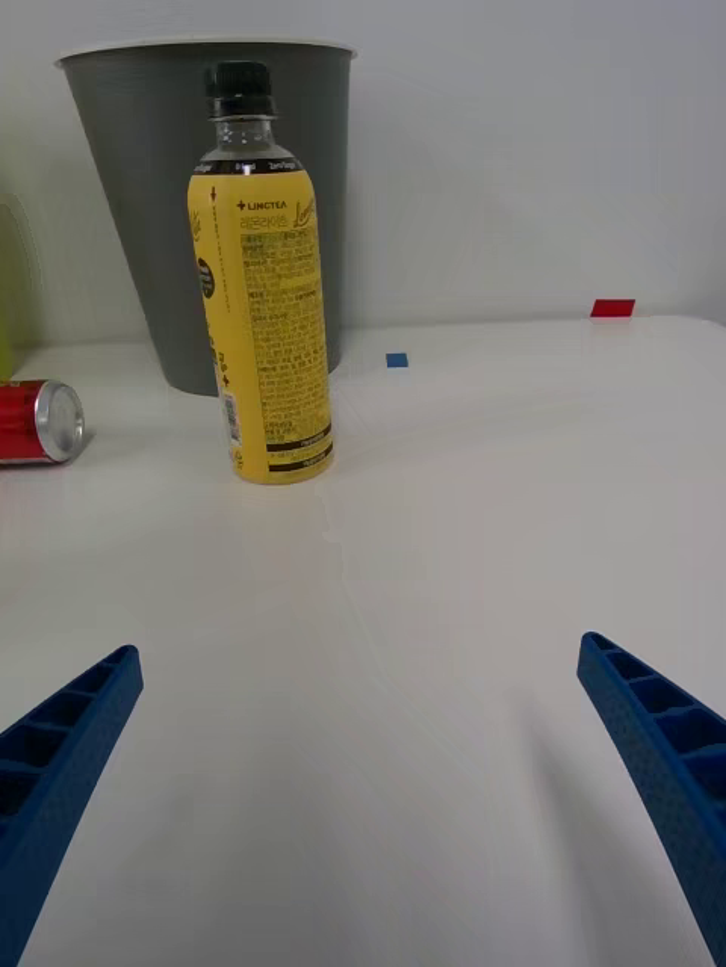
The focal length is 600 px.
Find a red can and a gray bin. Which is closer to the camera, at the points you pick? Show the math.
Red can: at (38, 423), depth: about 35.2 cm
Gray bin: at (152, 212), depth: about 40.1 cm
Comparison: 35.2 < 40.1
Closer to the camera: red can
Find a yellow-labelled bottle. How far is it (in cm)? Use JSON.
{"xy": [271, 289], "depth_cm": 28.7}
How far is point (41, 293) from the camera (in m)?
0.590
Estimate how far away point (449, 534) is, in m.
0.303
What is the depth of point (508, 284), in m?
0.604
